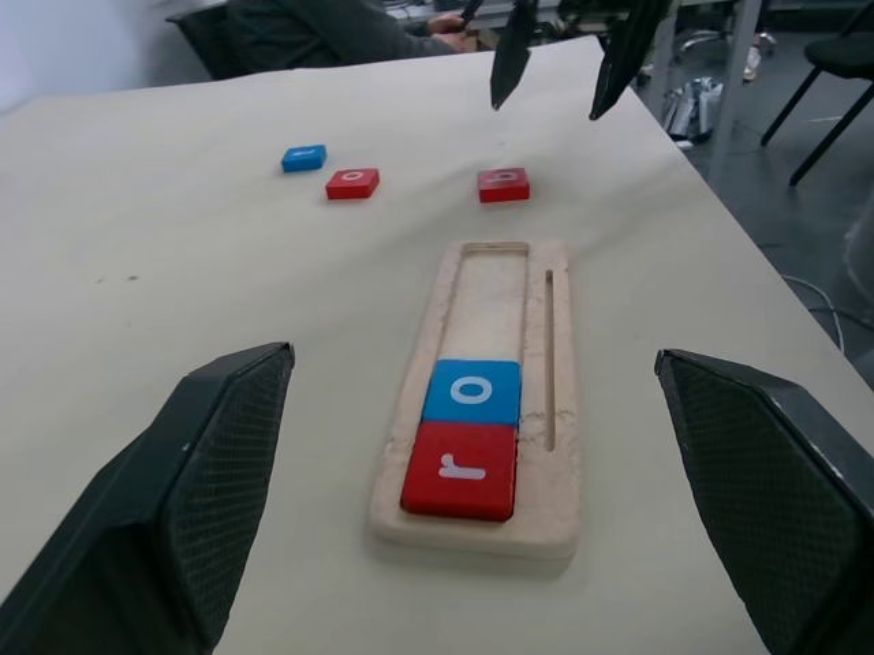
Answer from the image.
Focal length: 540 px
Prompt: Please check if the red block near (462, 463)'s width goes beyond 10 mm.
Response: Yes

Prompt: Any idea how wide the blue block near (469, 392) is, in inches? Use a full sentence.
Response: The estimated width of the blue block near (469, 392) is 1.1 in.

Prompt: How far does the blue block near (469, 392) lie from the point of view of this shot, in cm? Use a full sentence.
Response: In this image, the depth of the blue block near (469, 392) is roughly 17.2 cm.

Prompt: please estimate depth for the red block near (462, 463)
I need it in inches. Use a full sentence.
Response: The range from the camera to the red block near (462, 463) is 5.9 in.

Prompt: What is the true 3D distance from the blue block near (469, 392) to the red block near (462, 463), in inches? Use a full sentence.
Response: The blue block near (469, 392) and the red block near (462, 463) sit about 1.1 in from each other.

